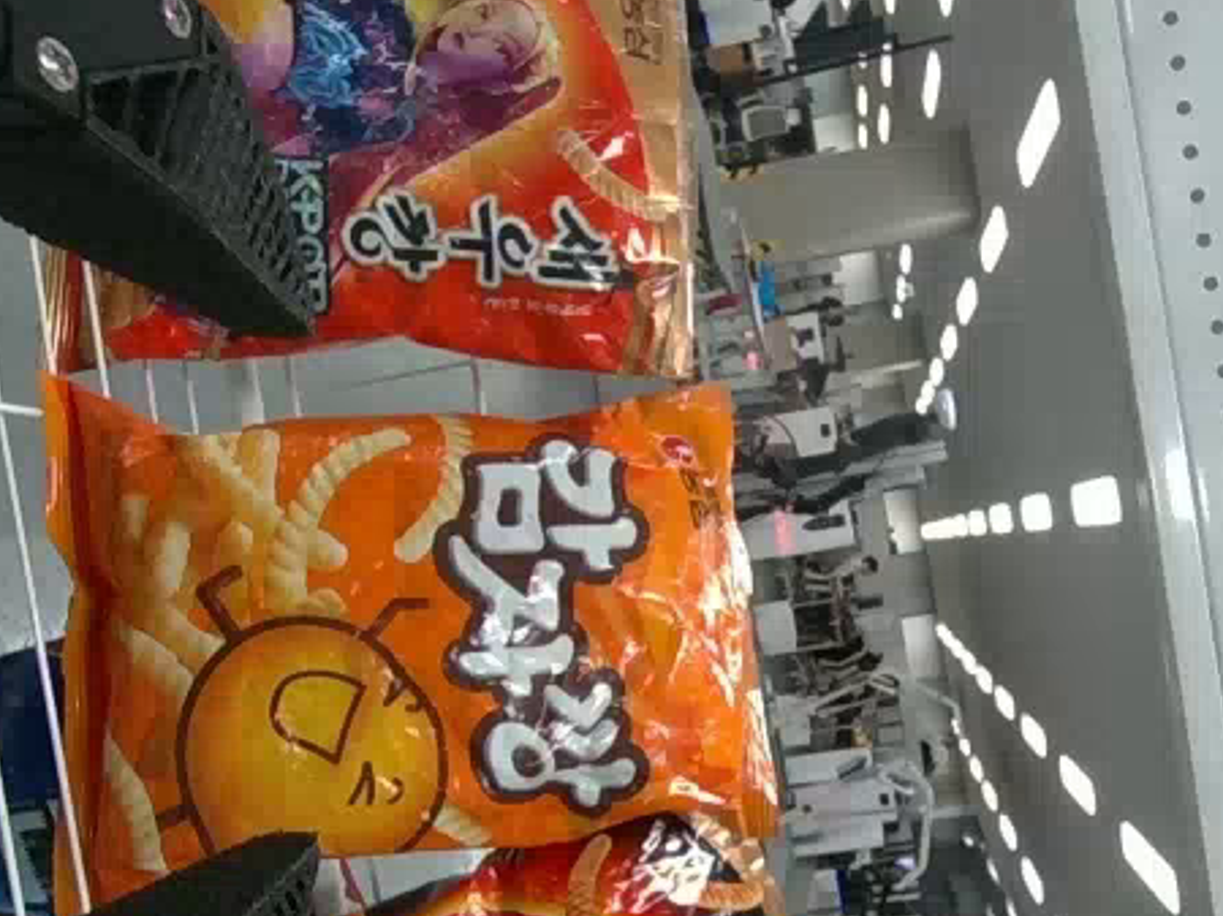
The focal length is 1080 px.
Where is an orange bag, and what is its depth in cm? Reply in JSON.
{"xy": [433, 629], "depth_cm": 33.5}
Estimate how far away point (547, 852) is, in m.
0.382
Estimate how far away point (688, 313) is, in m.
0.401
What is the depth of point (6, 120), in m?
0.111
